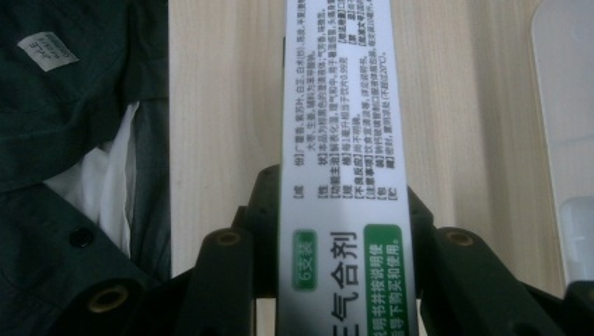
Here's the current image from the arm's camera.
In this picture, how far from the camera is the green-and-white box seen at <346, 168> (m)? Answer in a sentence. The depth of the green-and-white box seen at <346, 168> is 0.076 meters.
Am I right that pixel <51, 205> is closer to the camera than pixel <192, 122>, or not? nope
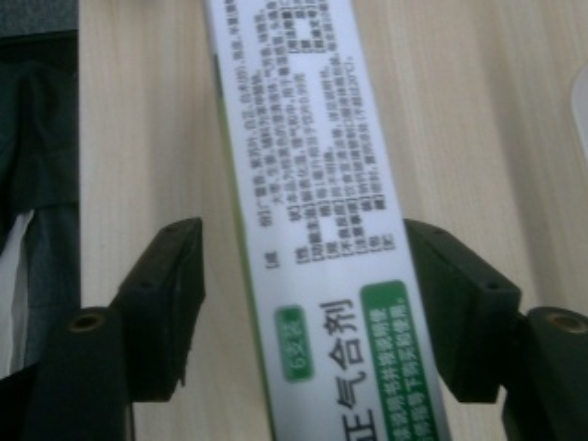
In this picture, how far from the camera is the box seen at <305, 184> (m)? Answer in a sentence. The depth of the box seen at <305, 184> is 0.083 meters.
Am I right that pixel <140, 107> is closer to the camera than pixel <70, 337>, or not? nope
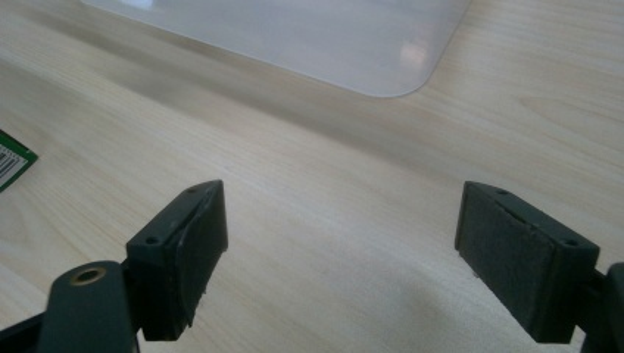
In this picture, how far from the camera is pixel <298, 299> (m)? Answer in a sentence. The depth of pixel <298, 299> is 0.130 meters.
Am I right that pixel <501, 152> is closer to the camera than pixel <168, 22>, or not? yep
